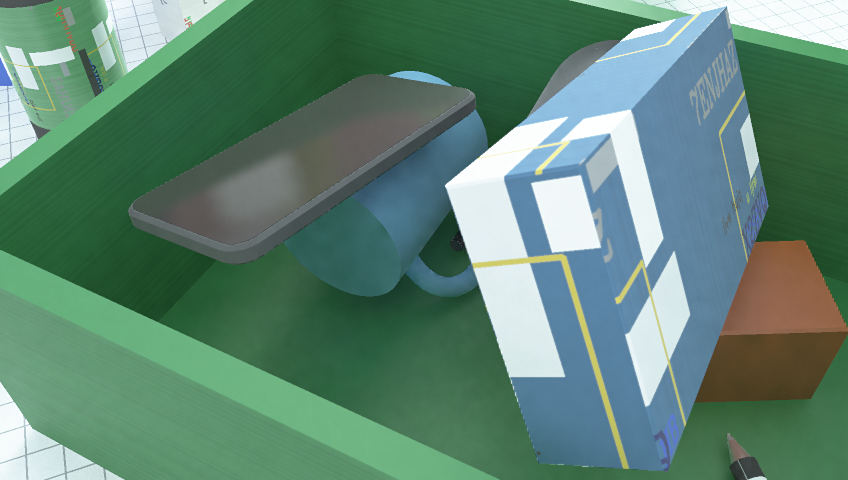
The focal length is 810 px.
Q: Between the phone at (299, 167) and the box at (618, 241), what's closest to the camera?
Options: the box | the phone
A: the box
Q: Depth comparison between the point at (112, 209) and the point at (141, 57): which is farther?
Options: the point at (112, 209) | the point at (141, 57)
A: the point at (141, 57)
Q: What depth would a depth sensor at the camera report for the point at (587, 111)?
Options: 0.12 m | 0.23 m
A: 0.23 m
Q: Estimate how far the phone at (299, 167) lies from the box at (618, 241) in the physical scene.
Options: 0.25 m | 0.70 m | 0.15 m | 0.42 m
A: 0.15 m
